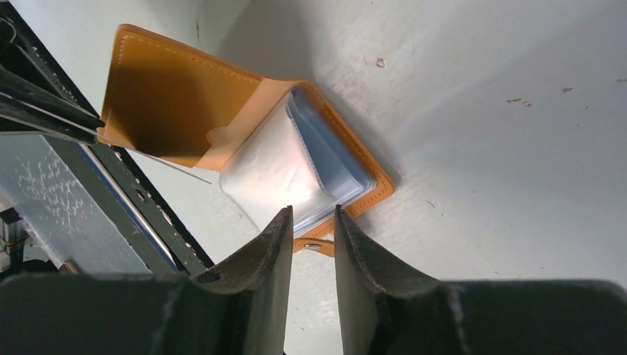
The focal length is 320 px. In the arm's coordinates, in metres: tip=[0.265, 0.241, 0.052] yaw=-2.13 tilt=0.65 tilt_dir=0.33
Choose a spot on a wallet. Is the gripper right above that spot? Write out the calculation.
Wallet: at (234, 122)
Spot straight below the gripper: (329, 197)
Offset right in the picture ≈ -0.059 m
Offset up in the picture ≈ 0.030 m
Picture right, in the arm's axes = (cos(yaw), sin(yaw)) = (cos(-2.13), sin(-2.13)) = (-0.531, -0.848)
Picture up, in the arm's axes = (-sin(yaw), cos(yaw)) = (0.848, -0.531)
Move = offset right × picture right + offset up × picture up = -0.059 × (-0.531, -0.848) + 0.030 × (0.848, -0.531) = (0.057, 0.034) m
Goal = tip + move = (0.265, 0.241) + (0.057, 0.034) = (0.322, 0.275) m
Length of the move = √(0.057² + 0.034²) = 0.066 m
Lined up (within 0.02 m)? 0.066 ≥ 0.02, so no
